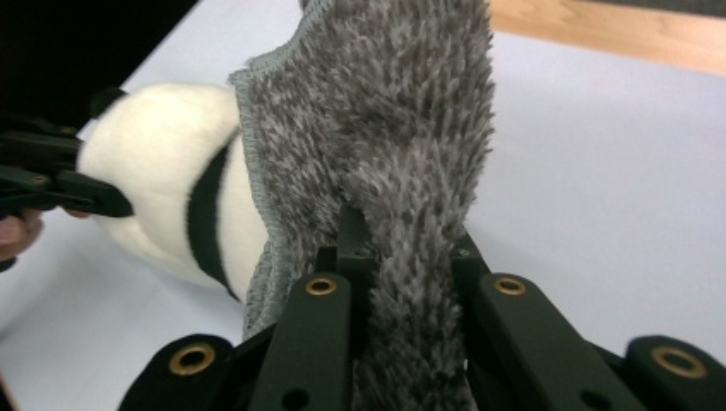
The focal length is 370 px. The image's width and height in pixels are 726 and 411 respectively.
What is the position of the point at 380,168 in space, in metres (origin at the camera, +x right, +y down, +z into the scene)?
(0.004, -0.008, 0.087)

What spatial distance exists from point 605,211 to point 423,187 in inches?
8.47

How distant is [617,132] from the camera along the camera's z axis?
10.20 inches

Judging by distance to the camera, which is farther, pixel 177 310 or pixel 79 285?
pixel 79 285

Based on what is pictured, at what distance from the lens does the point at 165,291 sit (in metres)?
0.323

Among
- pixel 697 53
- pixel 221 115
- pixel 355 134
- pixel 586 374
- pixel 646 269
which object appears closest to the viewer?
pixel 586 374

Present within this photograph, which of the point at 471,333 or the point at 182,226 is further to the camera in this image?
the point at 182,226

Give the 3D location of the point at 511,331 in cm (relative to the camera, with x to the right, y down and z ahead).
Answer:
(2.4, 2.0, 6.0)

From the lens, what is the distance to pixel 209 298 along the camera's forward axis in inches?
12.04

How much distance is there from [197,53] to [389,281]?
485 millimetres

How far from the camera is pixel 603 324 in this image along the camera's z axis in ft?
0.708

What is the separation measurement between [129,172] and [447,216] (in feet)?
0.624

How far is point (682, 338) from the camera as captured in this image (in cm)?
20.2

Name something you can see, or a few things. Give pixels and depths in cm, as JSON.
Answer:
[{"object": "cloth", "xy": [403, 172], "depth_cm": 8.4}]

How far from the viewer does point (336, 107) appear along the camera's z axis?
0.334 ft

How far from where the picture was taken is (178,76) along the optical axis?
456mm

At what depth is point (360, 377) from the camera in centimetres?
8.0

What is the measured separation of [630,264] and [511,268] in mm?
68
